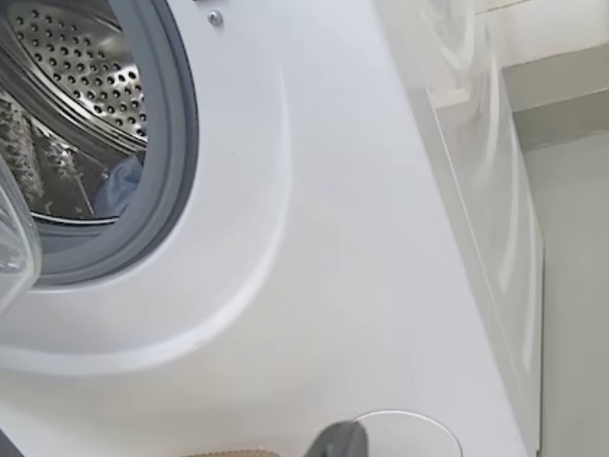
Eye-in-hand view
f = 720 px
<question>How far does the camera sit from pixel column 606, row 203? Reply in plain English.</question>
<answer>I'd estimate 92.1 cm.</answer>
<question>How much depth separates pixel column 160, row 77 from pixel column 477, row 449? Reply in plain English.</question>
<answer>7.8 cm farther.</answer>
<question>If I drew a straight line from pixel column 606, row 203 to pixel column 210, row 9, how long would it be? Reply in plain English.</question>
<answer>I'd say 66.6 cm.</answer>
